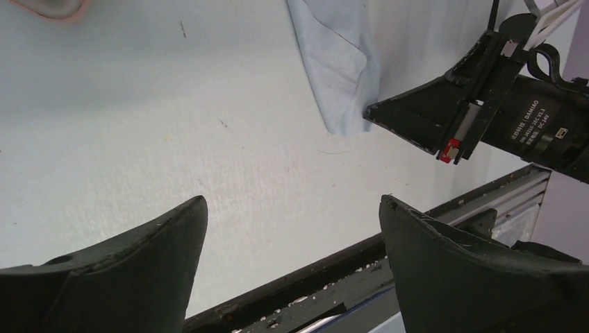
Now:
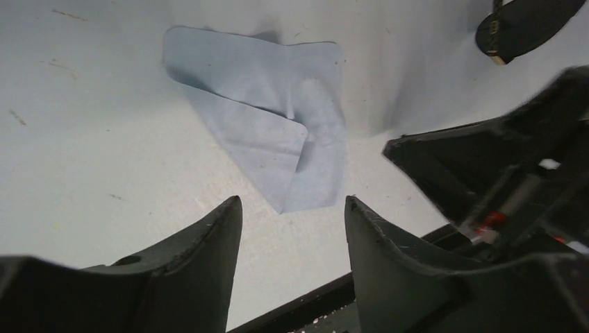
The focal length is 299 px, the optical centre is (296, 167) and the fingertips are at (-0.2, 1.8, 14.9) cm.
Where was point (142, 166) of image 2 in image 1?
[252, 102]
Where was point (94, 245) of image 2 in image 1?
[187, 166]
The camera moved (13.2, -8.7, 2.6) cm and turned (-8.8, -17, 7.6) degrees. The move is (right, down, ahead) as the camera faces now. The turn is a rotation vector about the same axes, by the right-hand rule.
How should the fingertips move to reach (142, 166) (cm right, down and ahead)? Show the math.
Match in image 1: (252, 102)
Lens distortion: small
Without the rotation = (252, 102) rotated by (8.8, 17, -7.6) degrees = (330, 53)
Disparity in x = 330 − 142 = 188 px
Pixels from centre = 330 − 296 = 34 px
Depth = (focal length × move right − pixels from centre × move ahead) / disparity = (299 × 13.2 − 34 × 2.6) / 188 = (3946.8 − 88.4) / 188 = 3858.4 / 188 = 20.5 cm
Right of the camera = (x − centre x) × depth / focal length = (142 − 296) × 20.5 / 299 = -10.6 cm
Down from the camera = (y − centre y) × depth / focal length = (166 − 167) × 20.5 / 299 = -0.1 cm
From the fingertips = (right, down, depth) − fingertips = (-10.6, -0.1, 20.5) − (-0.2, 1.8, 14.9) = (-10.4, -1.9, 5.6) cm
Between the fingers? no
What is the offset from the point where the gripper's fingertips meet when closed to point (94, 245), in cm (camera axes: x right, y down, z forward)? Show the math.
Match in image 1: (187, 166)
Lens distortion: small
Without the rotation = (187, 166) rotated by (8.8, 17, -7.6) degrees = (277, 129)
Disparity in x = 277 − 94 = 183 px
Pixels from centre = 277 − 296 = -19 px
Depth = (focal length × move right − pixels from centre × move ahead) / disparity = (299 × 13.2 − (-19) × 2.6) / 183 = (3946.8 − (-49.4)) / 183 = 3996.2 / 183 = 21.8 cm
Right of the camera ≈ -14.9 cm
Down from the camera ≈ 5.8 cm
From the fingertips = (right, down, depth) − fingertips = (-14.9, 5.8, 21.8) − (-0.2, 1.8, 14.9) = (-14.7, 4.0, 6.9) cm
Between the fingers? no
